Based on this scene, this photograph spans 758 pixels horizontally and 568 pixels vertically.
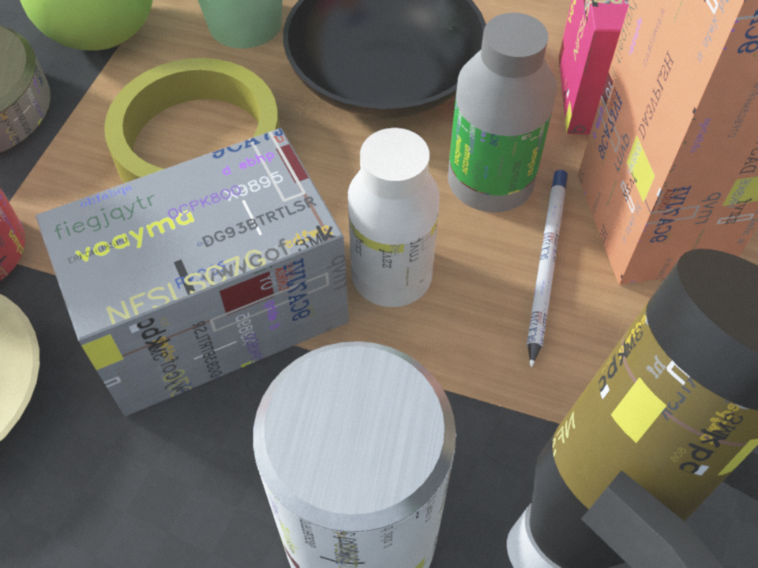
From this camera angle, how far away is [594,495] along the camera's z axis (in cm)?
23.5

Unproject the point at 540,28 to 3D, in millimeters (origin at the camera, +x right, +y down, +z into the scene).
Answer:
(75, -120, 404)

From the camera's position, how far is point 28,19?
56.1 cm

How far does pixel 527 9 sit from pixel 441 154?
0.139 meters

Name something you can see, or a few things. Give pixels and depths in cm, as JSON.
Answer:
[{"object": "bowl", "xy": [382, 52], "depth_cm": 53.8}, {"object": "box", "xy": [198, 269], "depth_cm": 36.4}]

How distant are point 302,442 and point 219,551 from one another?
0.130 m

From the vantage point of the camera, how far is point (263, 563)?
1.229 ft

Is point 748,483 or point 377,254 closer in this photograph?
point 748,483

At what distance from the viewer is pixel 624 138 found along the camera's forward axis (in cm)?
41.5

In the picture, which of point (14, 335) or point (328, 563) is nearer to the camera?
point (328, 563)

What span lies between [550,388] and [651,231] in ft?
0.293

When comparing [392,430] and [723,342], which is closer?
[723,342]

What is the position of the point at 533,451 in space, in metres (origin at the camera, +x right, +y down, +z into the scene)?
(0.072, 0.078, 0.402)

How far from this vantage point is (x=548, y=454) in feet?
0.832

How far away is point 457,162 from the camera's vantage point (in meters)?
0.460

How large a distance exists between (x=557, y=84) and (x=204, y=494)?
319 mm

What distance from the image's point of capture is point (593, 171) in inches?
18.24

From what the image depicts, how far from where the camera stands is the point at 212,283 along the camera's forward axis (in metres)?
0.360
